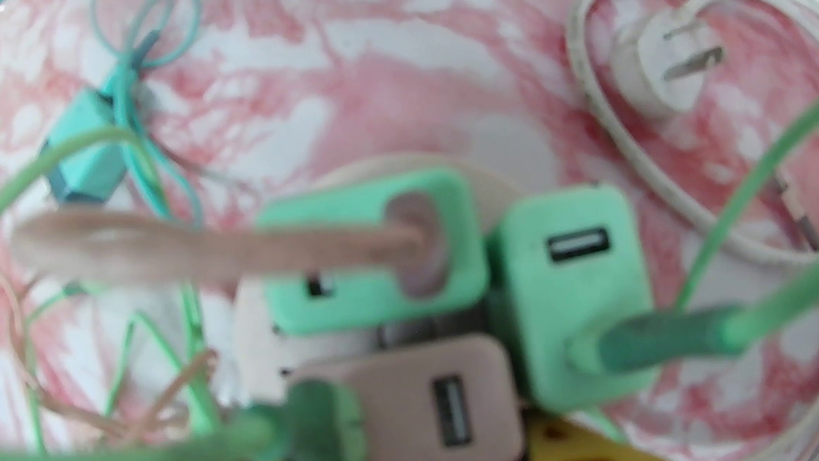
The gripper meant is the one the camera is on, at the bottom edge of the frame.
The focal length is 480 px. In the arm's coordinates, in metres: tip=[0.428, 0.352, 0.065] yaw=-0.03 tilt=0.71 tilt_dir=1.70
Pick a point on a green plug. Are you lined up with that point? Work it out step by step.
Green plug: at (366, 299)
Spot straight below the gripper: (422, 445)
Error right in the picture: about -0.007 m
Error up in the picture: about 0.031 m
Picture right, in the arm's axes = (cos(yaw), sin(yaw)) = (cos(-0.03), sin(-0.03)) = (1.000, -0.030)
Picture up, in the arm's axes = (-sin(yaw), cos(yaw)) = (0.030, 1.000)
Move = error right * picture right + error up * picture up = -0.007 * (1.000, -0.030) + 0.031 * (0.030, 1.000) = (-0.006, 0.031) m
Goal = tip + move = (0.428, 0.352) + (-0.006, 0.031) = (0.422, 0.383) m
Length of the move = sqrt((-0.006)^2 + 0.031^2) = 0.032 m
Lined up (within 0.02 m)? 0.032 >= 0.02, so no
